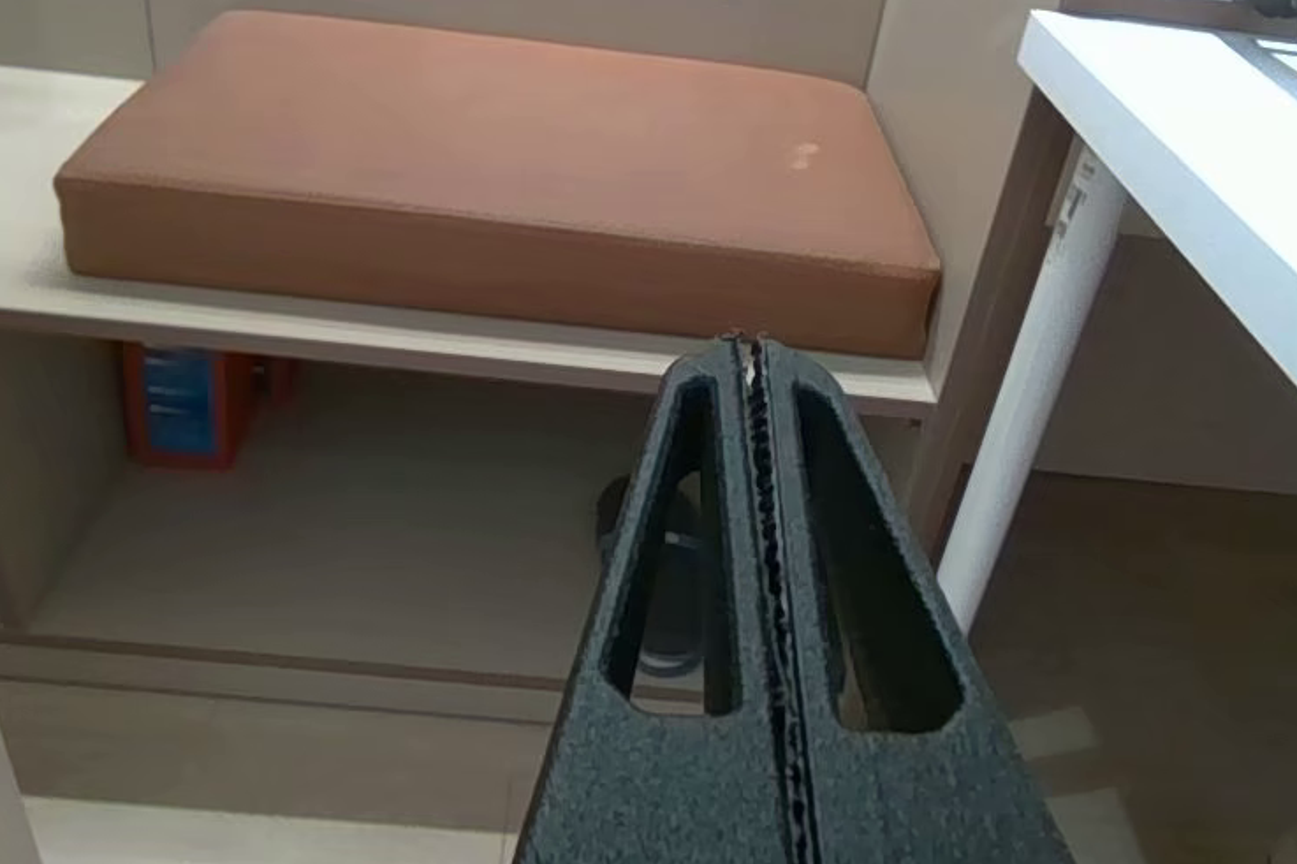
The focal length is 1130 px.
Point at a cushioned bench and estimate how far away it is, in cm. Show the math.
Location: (497, 169)
Opposite edges: (91, 134), (923, 220)
Apparent span = sqrt((923 - 91)**2 + (220 - 134)**2) = 836 px
Real span ~ 66.8 cm
Depth = focal length * real span / apparent span = 1130 * 66.8 / 836 = 90.3 cm
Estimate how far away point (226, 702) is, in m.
1.08
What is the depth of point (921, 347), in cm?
90.2
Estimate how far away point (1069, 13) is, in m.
0.70
